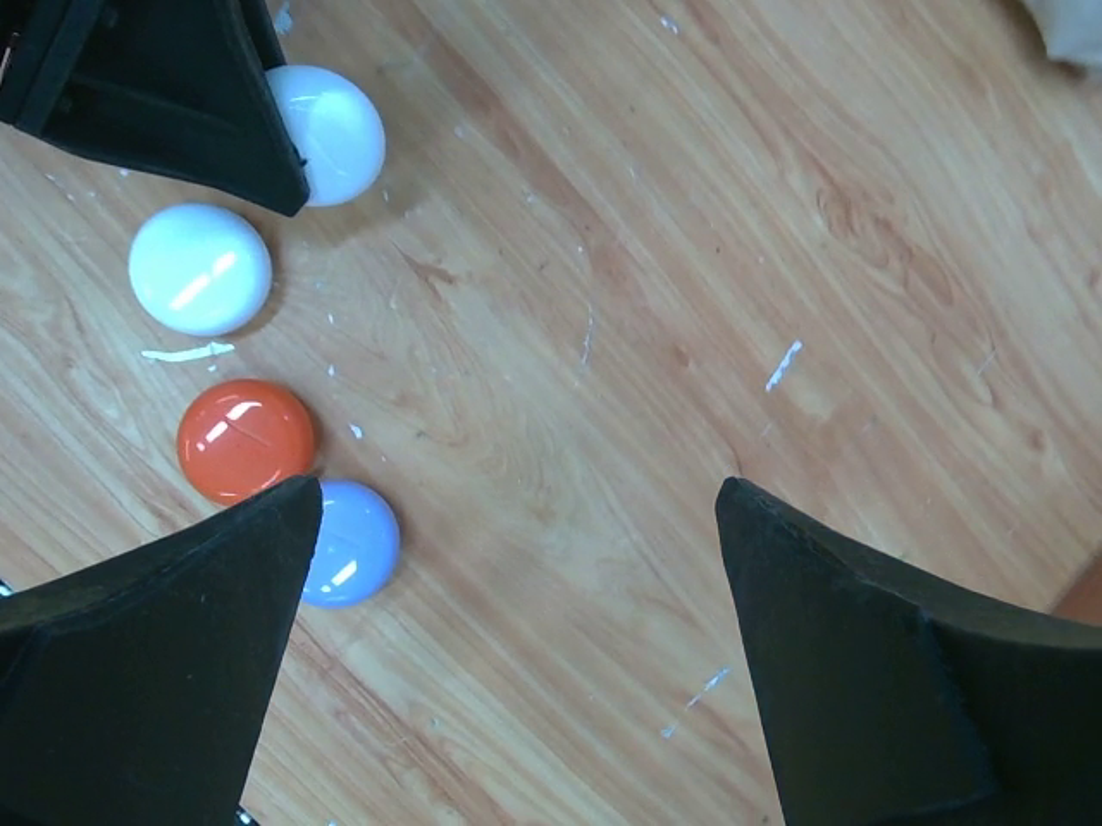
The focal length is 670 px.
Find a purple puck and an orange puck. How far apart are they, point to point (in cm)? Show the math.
Purple puck: pixel (353, 563), depth: about 25.4 cm
Orange puck: pixel (247, 431), depth: about 24.6 cm
Offset across the image: about 6.3 cm
Depth offset = 25.4 - 24.6 = 0.8 cm
Distance = sqrt(offset across the image^2 + depth offset^2) = sqrt(6.3^2 + 0.8^2) = 6.4 cm
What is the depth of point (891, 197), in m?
0.304
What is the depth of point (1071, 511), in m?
0.323
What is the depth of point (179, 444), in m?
0.247
